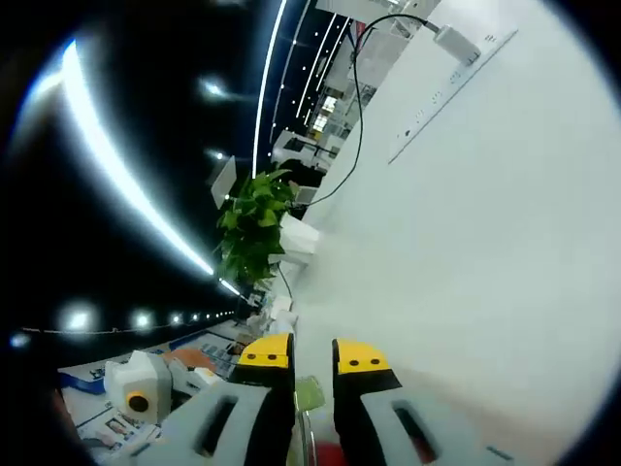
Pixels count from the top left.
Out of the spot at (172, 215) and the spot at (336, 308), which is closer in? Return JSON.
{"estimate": "spot at (336, 308)"}

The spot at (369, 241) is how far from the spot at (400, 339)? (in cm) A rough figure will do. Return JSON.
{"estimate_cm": 16}

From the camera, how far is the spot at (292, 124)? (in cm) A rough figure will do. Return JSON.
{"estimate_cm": 514}

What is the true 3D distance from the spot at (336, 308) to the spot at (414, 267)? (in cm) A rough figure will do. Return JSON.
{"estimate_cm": 17}

